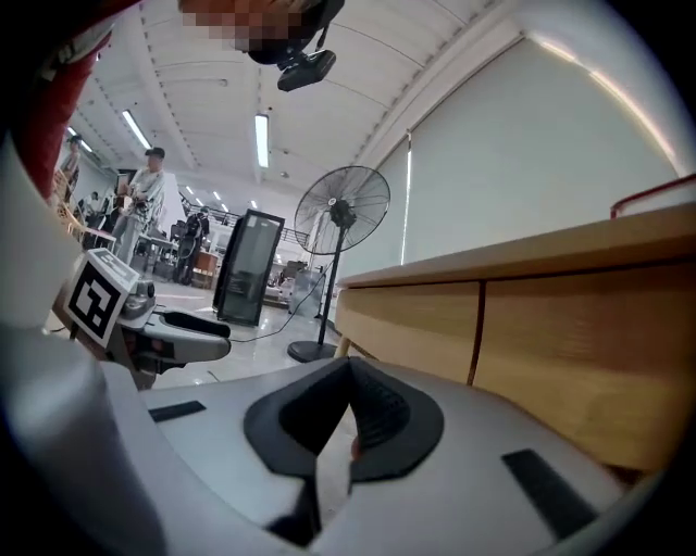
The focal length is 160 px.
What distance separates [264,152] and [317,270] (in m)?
2.401

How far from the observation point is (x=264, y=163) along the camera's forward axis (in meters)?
2.494

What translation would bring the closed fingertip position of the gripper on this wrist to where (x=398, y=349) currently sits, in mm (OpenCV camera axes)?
(70, 46, 99)

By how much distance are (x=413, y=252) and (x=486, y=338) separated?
48.22 inches

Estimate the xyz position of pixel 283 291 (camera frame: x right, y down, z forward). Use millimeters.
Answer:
(-1419, 332, 3235)

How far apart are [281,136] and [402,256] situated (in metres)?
2.946

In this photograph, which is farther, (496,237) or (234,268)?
(234,268)

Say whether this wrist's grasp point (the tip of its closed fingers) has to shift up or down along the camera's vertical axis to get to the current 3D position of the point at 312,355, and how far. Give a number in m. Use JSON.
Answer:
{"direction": "down", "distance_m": 0.426}

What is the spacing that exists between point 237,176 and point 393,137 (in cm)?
379.5

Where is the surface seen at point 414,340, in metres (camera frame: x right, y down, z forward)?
(0.076, 0.079, 0.183)

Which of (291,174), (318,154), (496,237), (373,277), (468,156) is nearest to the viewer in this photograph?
(373,277)

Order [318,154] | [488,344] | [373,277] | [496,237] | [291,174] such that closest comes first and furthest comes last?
[488,344] → [373,277] → [496,237] → [318,154] → [291,174]

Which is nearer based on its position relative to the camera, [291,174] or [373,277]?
[373,277]

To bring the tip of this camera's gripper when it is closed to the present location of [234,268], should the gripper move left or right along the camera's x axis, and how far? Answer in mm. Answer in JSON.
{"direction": "left", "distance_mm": 1034}

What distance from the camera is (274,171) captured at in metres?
3.130

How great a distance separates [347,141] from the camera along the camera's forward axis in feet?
7.459

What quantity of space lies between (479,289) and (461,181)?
3.913 ft

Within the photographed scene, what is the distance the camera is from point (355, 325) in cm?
34.4

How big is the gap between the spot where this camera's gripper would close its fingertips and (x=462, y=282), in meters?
0.130

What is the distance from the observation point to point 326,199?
3.999 ft

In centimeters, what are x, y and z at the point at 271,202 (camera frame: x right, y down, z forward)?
(-223.9, -204.3, 406.8)

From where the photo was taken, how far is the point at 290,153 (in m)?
2.621

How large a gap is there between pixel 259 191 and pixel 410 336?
15.652 ft

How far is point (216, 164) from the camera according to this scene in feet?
9.316

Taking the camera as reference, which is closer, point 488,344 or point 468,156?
point 488,344

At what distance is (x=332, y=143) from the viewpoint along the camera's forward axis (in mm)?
2346

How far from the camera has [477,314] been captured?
0.396 feet
